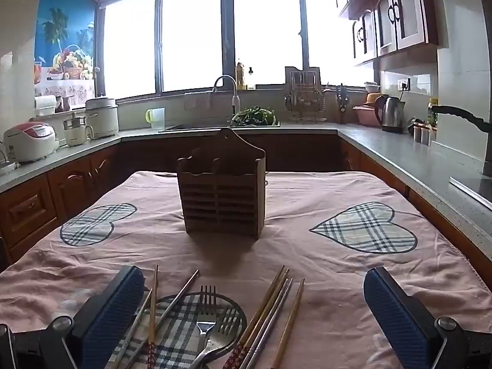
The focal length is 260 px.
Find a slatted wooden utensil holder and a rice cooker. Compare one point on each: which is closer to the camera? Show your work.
Slatted wooden utensil holder: pixel (221, 182), depth ≈ 44.5 cm
Rice cooker: pixel (100, 110), depth ≈ 163.9 cm
Depths: 44.5 < 163.9
Closer to the camera: slatted wooden utensil holder
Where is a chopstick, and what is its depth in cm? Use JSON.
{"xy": [229, 364], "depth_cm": 21.7}
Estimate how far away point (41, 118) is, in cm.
140.1
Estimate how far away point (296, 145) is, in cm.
156.2
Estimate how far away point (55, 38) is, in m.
1.477
